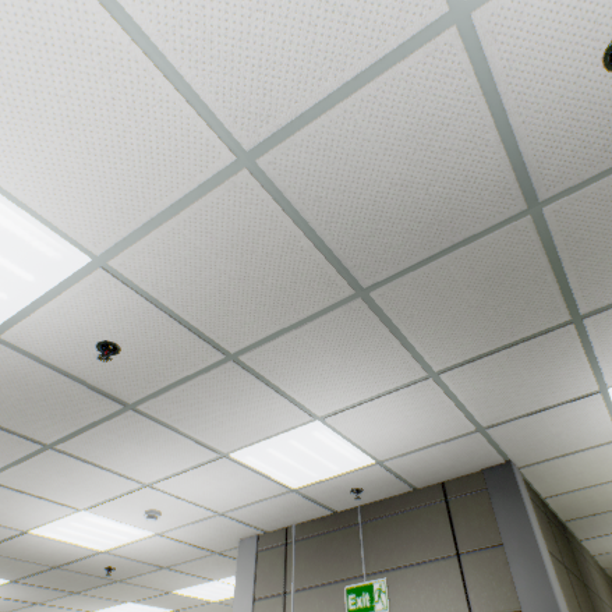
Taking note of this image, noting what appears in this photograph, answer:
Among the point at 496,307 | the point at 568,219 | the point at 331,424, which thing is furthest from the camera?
the point at 331,424

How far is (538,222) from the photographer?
2.22m

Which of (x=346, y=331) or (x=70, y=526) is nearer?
(x=346, y=331)

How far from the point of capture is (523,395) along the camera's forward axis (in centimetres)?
335

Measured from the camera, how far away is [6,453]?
3905mm

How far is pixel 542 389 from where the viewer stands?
10.8 feet

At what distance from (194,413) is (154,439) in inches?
22.2

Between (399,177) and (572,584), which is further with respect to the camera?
(572,584)

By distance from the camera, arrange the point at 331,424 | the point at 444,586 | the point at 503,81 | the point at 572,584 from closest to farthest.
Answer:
the point at 503,81 → the point at 331,424 → the point at 444,586 → the point at 572,584

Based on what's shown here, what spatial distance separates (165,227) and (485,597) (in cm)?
390

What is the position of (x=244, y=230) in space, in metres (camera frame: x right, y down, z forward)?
(-0.30, -0.37, 2.26)

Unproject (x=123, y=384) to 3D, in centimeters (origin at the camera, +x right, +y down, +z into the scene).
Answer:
(-126, 54, 320)

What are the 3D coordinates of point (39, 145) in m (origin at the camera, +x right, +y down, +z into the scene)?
(-1.11, -0.67, 1.96)

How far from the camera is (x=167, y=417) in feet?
11.6

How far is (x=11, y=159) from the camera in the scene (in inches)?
78.9

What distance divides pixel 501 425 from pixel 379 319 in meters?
1.80

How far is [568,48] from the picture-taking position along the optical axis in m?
1.64

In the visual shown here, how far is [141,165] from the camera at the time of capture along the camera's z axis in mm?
2013

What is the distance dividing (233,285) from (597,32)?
1969 millimetres

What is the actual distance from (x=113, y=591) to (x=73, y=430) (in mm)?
5220

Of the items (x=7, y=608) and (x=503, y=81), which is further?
(x=7, y=608)

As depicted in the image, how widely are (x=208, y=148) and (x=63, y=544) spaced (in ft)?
18.6

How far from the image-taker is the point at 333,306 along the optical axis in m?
2.66
